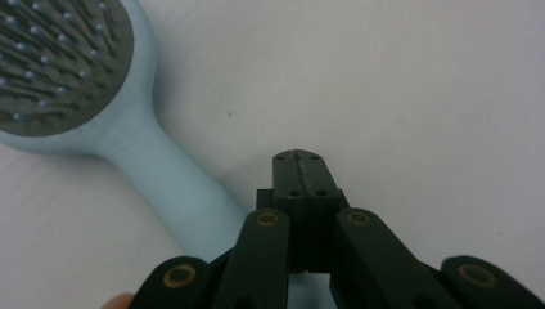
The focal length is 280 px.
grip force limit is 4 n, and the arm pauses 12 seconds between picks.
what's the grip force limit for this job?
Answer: the grip force limit is 4 n.
Of the point at column 325, row 83 and the brush @ column 97, row 97, is the latter farther from the camera? True or false?
Answer: False.
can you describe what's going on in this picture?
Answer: a light blue hairbrush with a grey bristle pad lies on a plain pale surface, running from the top left toward the bottom middle. a black gripper with its jaws closed reaches in from the bottom edge, over the handle end. a small bit of something skin-toned, maybe a fingertip, peeks in at the bottom left.
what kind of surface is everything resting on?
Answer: it's a plain, pale whitish-grey surface.
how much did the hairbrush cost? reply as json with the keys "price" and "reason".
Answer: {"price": null, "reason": "can't tell the price from a photo"}
